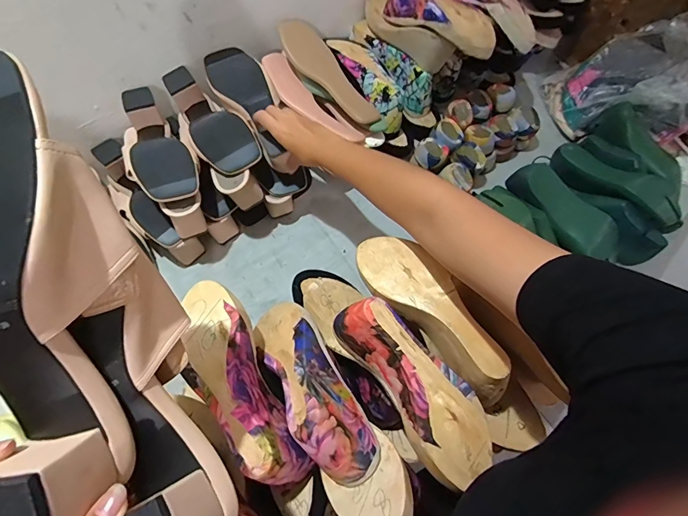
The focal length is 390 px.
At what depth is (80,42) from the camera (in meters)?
0.557

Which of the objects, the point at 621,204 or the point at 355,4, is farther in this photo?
the point at 355,4

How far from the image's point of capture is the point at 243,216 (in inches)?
28.16

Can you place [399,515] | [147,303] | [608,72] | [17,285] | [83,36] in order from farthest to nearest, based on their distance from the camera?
[608,72], [83,36], [399,515], [147,303], [17,285]

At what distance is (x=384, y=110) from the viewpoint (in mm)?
735

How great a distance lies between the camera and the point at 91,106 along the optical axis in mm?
635

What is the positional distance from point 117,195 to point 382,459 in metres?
0.653

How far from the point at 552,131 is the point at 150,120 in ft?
2.654

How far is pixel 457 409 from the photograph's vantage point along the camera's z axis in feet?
1.274

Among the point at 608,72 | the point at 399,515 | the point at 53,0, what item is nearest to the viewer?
the point at 399,515

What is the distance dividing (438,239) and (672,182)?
1.954ft

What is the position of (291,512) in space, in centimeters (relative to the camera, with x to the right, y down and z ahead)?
(-5.5, 26.5, 40.5)

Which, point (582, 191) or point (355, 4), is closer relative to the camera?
point (582, 191)

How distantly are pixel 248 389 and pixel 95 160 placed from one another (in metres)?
0.534

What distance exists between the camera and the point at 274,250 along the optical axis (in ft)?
2.314

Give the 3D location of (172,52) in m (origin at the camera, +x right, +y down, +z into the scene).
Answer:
(-0.282, -0.338, 0.638)

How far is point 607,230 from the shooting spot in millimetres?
646

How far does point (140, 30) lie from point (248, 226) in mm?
340

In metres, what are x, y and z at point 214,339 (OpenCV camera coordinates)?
(-0.134, 0.084, 0.400)

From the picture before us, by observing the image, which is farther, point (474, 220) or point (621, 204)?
point (621, 204)

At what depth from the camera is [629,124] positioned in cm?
72.6

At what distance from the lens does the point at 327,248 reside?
70.6cm

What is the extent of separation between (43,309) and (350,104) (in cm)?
60.4
